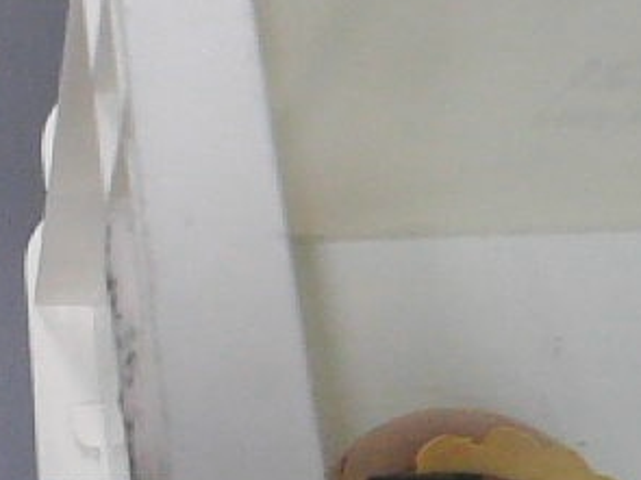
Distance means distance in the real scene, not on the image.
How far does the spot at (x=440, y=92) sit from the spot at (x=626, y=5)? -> 51 mm
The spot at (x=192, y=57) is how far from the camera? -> 103 mm
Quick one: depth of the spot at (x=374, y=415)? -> 343 mm
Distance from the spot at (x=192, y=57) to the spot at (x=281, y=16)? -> 140 mm
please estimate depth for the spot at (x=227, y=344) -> 91 mm
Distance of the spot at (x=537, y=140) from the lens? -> 322 mm
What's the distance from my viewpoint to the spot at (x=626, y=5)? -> 264 mm
